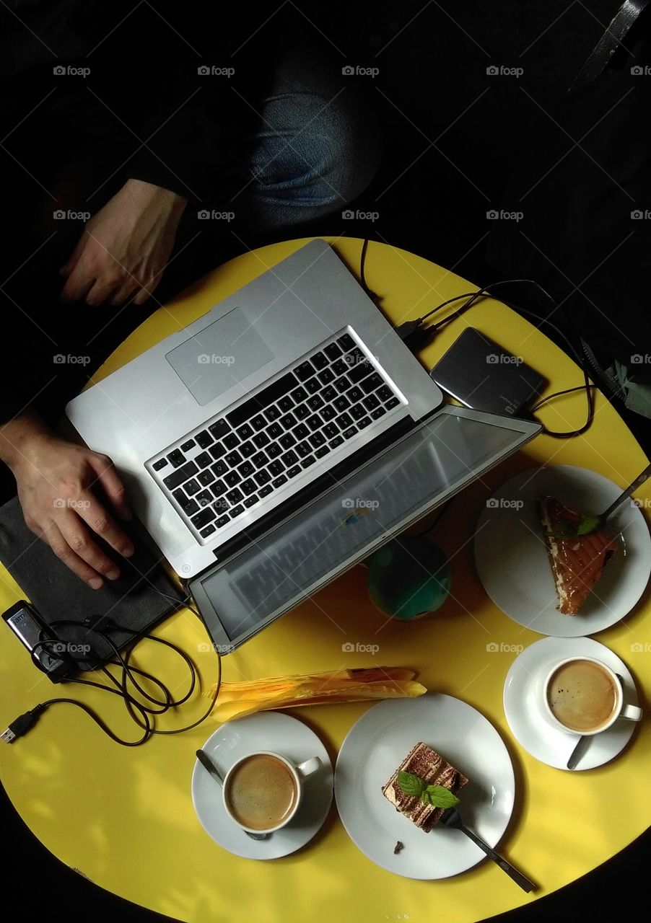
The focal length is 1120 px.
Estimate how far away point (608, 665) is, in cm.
106.8
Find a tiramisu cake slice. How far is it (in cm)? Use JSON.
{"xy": [572, 554], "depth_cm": 105.6}
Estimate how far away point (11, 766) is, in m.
1.090
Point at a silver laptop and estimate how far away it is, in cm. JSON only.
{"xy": [273, 417], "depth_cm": 109.5}
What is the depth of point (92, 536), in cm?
109.5
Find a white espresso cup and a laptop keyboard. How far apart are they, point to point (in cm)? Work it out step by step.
White espresso cup: at (584, 697), depth ≈ 104.2 cm
Laptop keyboard: at (273, 435), depth ≈ 109.2 cm
Gap in the image plane ≈ 38.2 cm
Depth gap = 109.2 - 104.2 = 5.0 cm
Distance = √(gap in the image plane² + depth gap²) = √(38.2² + 5.0²) = 38.5 cm
